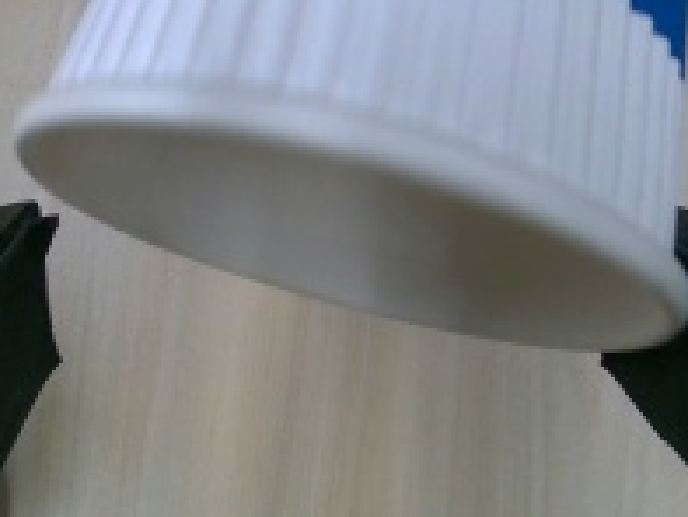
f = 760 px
Question: Based on this photo, what's the distance between the spot at (302,326) and the spot at (89,441) (mm)?
Answer: 64 millimetres

Question: What depth would a depth sensor at the camera report for the spot at (399,466) (mm)?
Answer: 208 millimetres

Question: What's the camera depth reading for the spot at (417,406) (mm)?
Answer: 210 millimetres

